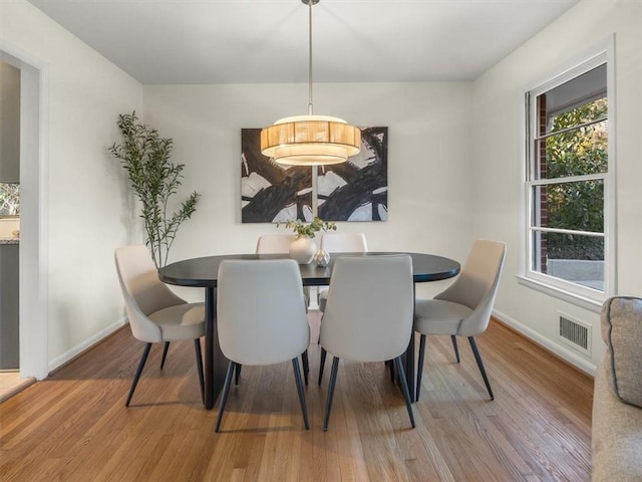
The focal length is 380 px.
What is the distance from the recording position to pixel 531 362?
9.25ft

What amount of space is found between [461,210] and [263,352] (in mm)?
3243

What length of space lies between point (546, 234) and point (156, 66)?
3921 millimetres

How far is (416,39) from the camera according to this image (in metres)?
3.17

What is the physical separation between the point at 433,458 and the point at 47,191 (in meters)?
2.96

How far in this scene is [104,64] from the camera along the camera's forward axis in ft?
11.4

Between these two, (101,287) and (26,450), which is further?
(101,287)

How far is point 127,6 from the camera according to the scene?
2629mm

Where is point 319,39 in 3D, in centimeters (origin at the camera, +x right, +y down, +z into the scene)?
(-1, -168, 317)

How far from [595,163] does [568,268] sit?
0.82m

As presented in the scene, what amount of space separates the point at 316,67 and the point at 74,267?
2.84 metres

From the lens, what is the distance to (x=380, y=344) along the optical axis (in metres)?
1.95

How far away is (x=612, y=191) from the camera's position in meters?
2.38

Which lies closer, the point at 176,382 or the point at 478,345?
the point at 176,382

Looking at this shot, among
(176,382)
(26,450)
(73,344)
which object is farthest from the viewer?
(73,344)

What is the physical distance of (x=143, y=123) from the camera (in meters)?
4.28

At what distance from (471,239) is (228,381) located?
3.33m

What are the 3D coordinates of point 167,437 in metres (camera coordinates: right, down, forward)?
(-0.77, 0.98, 1.91)

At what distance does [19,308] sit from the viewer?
2680mm

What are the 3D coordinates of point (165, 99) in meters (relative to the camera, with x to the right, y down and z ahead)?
(-1.75, -1.58, 4.27)

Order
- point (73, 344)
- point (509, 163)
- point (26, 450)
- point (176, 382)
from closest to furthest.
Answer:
point (26, 450) < point (176, 382) < point (73, 344) < point (509, 163)

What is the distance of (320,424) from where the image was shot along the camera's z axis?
202cm

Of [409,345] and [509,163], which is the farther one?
[509,163]
